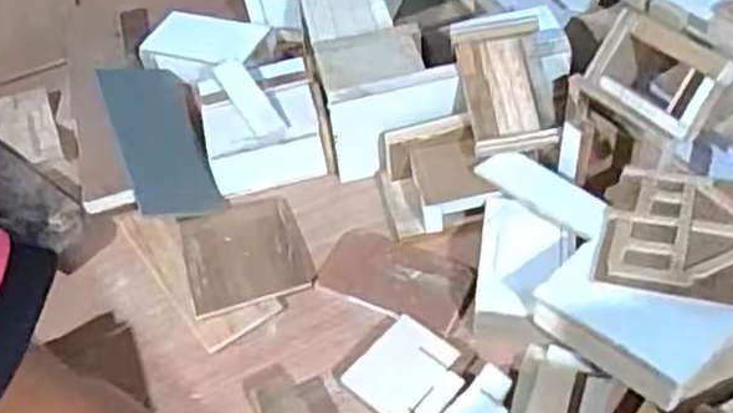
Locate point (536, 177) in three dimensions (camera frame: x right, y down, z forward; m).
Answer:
(0.151, -0.026, 0.712)

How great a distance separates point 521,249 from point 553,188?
7.0 cm

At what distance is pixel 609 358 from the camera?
576 millimetres

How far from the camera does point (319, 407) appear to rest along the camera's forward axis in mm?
663

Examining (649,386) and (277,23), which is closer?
(649,386)

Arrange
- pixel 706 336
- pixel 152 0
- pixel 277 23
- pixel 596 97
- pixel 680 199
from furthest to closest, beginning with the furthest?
pixel 152 0, pixel 277 23, pixel 596 97, pixel 680 199, pixel 706 336

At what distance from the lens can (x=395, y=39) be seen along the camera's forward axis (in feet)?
2.587

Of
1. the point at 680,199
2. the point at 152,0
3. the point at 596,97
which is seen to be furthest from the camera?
the point at 152,0

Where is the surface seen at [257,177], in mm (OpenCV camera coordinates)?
(-109, -29, 806)

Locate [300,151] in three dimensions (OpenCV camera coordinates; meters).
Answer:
(-0.066, -0.055, 0.796)

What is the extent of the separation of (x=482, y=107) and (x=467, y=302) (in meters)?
0.173

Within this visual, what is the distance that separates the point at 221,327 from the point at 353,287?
121mm

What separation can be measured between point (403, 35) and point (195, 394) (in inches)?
15.25

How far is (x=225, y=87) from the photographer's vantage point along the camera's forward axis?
0.811 meters

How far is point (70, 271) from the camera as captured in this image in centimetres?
78.0

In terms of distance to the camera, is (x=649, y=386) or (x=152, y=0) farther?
(x=152, y=0)

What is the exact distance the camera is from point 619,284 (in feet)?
1.964

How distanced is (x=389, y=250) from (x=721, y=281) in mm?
287

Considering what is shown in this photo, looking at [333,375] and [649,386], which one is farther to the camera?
[333,375]

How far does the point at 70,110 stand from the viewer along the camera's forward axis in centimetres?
95.5

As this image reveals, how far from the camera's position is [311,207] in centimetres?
80.5

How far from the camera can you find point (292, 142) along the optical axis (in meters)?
0.789

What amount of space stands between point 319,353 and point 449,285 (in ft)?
0.413
